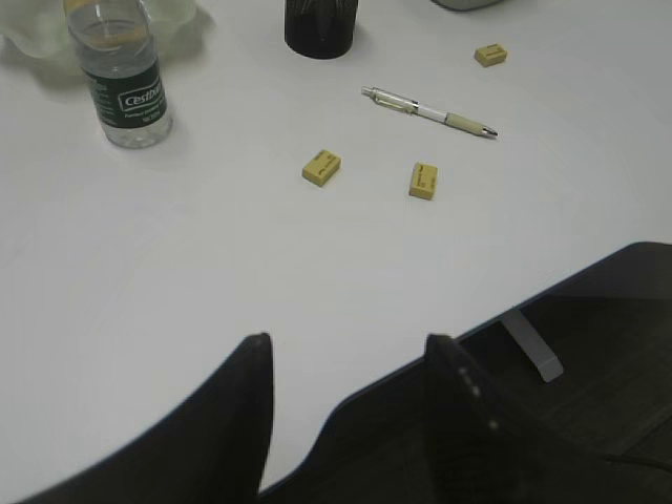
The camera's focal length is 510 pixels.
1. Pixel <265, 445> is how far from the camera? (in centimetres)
11.0 centimetres
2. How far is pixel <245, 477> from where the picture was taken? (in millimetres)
93 millimetres
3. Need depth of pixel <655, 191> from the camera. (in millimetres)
497 millimetres
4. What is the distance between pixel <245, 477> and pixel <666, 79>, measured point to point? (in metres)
0.701 metres
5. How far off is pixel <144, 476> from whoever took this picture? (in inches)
2.6 inches
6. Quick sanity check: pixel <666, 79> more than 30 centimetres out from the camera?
yes
